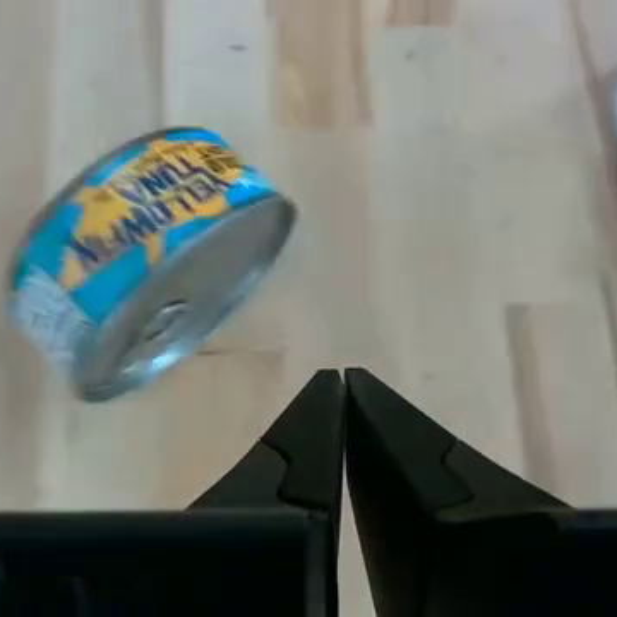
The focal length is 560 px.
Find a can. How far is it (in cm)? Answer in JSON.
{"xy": [153, 242], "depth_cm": 13.2}
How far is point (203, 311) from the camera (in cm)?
18.5
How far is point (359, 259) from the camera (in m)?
0.222
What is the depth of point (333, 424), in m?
0.079
